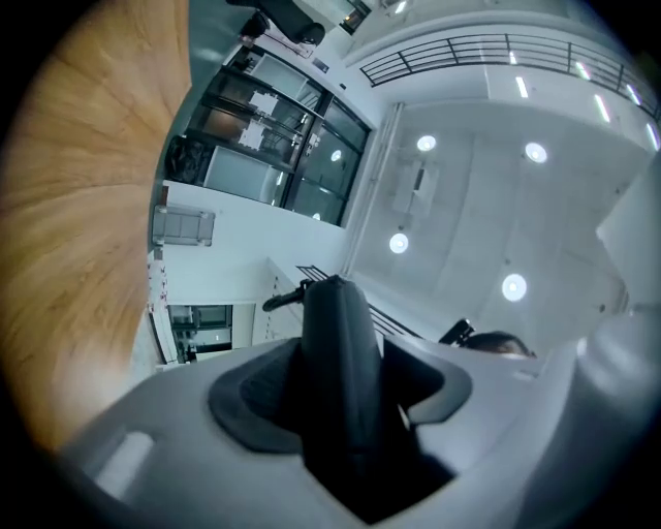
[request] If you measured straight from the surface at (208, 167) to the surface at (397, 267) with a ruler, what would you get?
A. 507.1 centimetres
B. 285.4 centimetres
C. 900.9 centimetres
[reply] A
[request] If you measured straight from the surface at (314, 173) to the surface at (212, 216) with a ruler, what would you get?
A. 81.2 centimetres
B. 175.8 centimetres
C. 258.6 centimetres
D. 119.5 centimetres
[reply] C
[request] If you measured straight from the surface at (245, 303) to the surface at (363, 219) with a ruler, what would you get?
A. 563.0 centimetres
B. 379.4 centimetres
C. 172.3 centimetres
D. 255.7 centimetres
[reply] B
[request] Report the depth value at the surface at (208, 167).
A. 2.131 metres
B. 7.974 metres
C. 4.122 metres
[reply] A
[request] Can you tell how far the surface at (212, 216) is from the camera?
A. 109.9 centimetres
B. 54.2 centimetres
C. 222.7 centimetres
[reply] C
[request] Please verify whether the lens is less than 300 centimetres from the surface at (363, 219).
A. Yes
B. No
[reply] B
